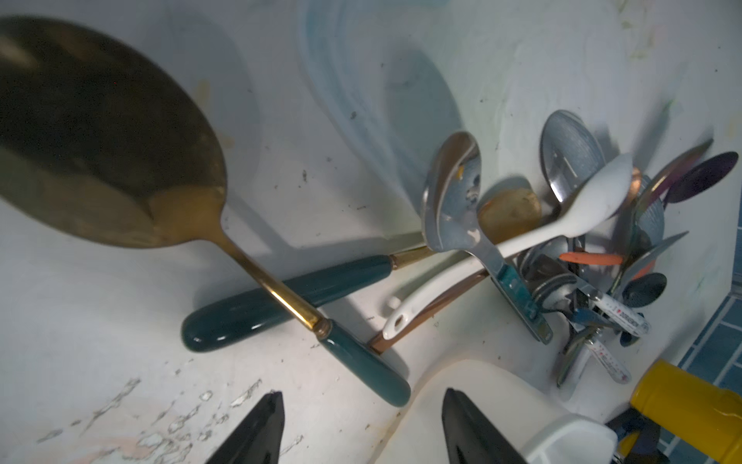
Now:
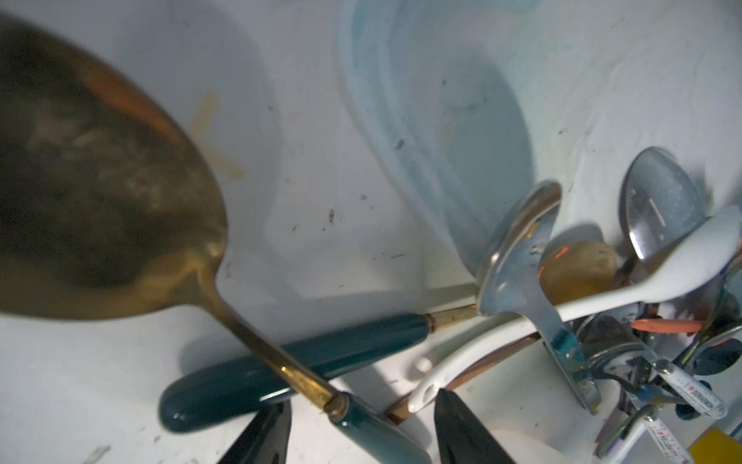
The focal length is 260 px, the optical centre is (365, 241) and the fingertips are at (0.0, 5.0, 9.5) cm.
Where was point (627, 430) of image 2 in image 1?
[574, 355]
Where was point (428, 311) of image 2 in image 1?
[391, 253]
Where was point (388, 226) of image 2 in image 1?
[351, 182]
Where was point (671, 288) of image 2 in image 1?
[584, 222]
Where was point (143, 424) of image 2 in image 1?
[167, 358]
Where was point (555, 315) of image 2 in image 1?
[497, 252]
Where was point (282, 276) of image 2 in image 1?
[270, 227]
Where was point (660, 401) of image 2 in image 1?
[596, 325]
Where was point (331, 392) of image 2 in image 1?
[318, 316]
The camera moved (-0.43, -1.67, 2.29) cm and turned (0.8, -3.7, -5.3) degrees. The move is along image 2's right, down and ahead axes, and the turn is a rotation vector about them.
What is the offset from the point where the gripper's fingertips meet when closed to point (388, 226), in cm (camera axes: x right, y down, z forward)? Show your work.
Match in image 1: (351, 182)
Lens distortion: small, but non-square pixels can throw off triangulation
Depth by eye: about 8.5 cm
Right of the camera = (x - centre x) * depth / focal length = (388 - 365) * 8.5 / 260 = 0.8 cm
Down from the camera = (y - centre y) * depth / focal length = (226 - 241) * 8.5 / 260 = -0.5 cm
From the fingertips = (right, down, depth) - fingertips = (0.8, -0.5, 8.5) - (0.0, 5.0, 9.5) = (0.8, -5.5, -1.0) cm
Between the fingers? no
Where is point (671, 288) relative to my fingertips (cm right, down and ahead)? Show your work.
Match in image 1: (584, 222)
Lens distortion: small
Corrected for the turn = (584, 222) rotated by (-0.8, 3.7, 5.3) degrees = (615, 247)
Shift in x = 615 - 671 = -56 px
Pixels from centre = 615 - 365 = 250 px
Depth = (focal length * move right - pixels from centre * move ahead) / shift = (260 * (-0.43) - 250 * 2.29) / (-56) = (-111.8 - 572.5) / (-56) = -684.3 / (-56) = 12.2 cm
Right of the camera: about 14.4 cm
Down from the camera: about 2.0 cm
From the fingertips = (right, down, depth) - fingertips = (14.4, 2.0, 12.2) - (0.0, 5.0, 9.5) = (14.4, -3.0, 2.7) cm
Between the fingers? no
